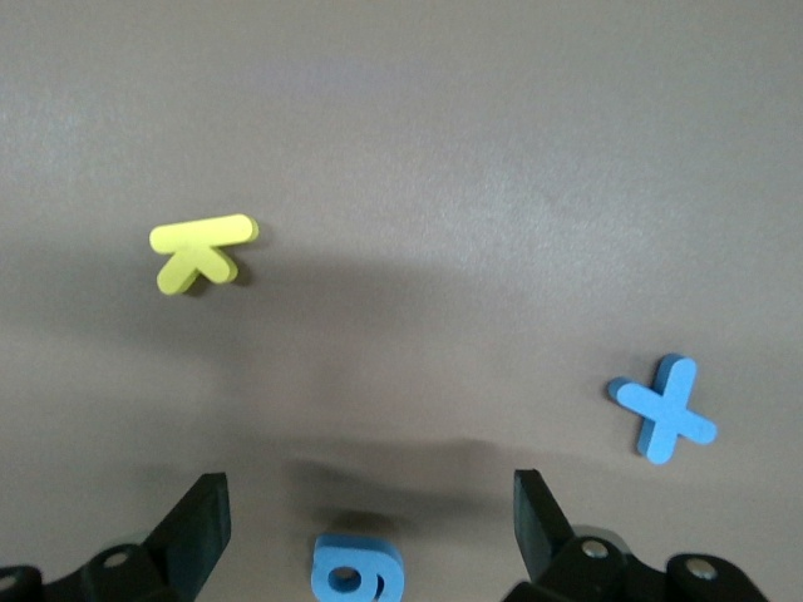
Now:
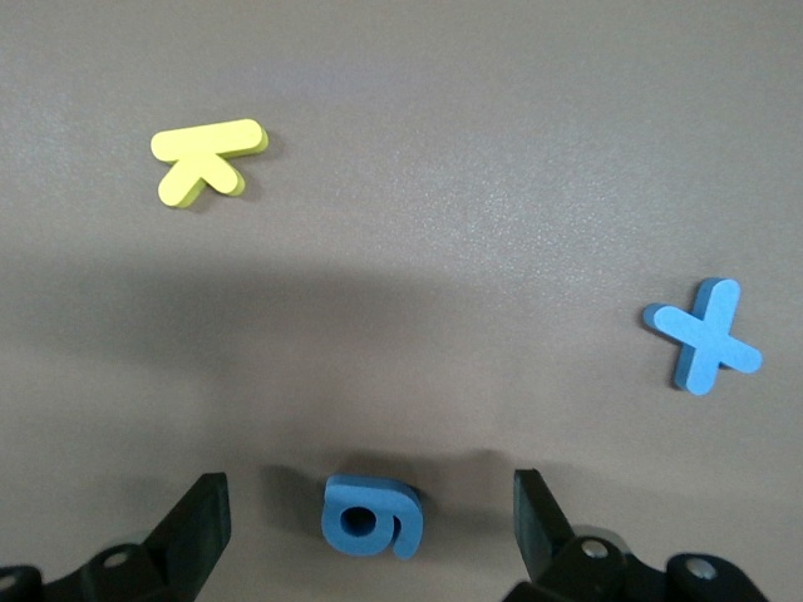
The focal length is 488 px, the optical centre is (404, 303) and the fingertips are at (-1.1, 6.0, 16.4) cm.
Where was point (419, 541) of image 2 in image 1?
[401, 595]
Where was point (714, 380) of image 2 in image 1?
[673, 449]
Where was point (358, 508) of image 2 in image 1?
[344, 568]
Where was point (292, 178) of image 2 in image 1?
[282, 263]
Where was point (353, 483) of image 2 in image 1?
[340, 544]
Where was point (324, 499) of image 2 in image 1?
[313, 558]
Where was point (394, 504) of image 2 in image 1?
[378, 564]
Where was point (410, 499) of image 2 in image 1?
[394, 559]
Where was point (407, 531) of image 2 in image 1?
[389, 588]
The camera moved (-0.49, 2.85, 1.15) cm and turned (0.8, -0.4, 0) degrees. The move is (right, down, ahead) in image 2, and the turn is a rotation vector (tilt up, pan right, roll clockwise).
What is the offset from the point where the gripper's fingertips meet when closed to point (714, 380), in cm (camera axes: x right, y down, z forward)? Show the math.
Match in image 1: (673, 449)
Lens distortion: small
With the camera's turn undone = (673, 449) rotated by (-0.8, 0.4, 0) degrees = (679, 457)
Shift in y = 457 - 380 = 77 px
Pixels from centre = 457 - 303 = 154 px
Depth = (focal length * move down - pixels from centre * move ahead) / shift = (488 * 2.85 - 154 * 1.15) / 77 = (1390.8 - 177.1) / 77 = 1213.7 / 77 = 15.8 cm
Right of the camera = (x - centre x) * depth / focal length = (714 - 404) * 15.8 / 488 = 10.0 cm
Down from the camera = (y - centre y) * depth / focal length = (380 - 303) * 15.8 / 488 = 2.5 cm
Offset = (right, down, depth) - fingertips = (10.0, 2.5, 15.8) - (-1.1, 6.0, 16.4) = (11.1, -3.5, -0.6) cm
Between the fingers? no
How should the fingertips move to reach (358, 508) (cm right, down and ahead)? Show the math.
Match in image 1: (344, 568)
Lens distortion: small
With the camera's turn undone = (344, 568) rotated by (-0.8, 0.4, 0) degrees = (347, 577)
Shift in y = 577 - 508 = 69 px
Pixels from centre = 577 - 303 = 274 px
Depth = (focal length * move down - pixels from centre * move ahead) / shift = (488 * 2.85 - 274 * 1.15) / 69 = (1390.8 - 315.1) / 69 = 1075.7 / 69 = 15.6 cm
Right of the camera = (x - centre x) * depth / focal length = (358 - 404) * 15.6 / 488 = -1.5 cm
Down from the camera = (y - centre y) * depth / focal length = (508 - 303) * 15.6 / 488 = 6.6 cm
Offset = (right, down, depth) - fingertips = (-1.5, 6.6, 15.6) - (-1.1, 6.0, 16.4) = (-0.4, 0.6, -0.8) cm
Between the fingers? yes
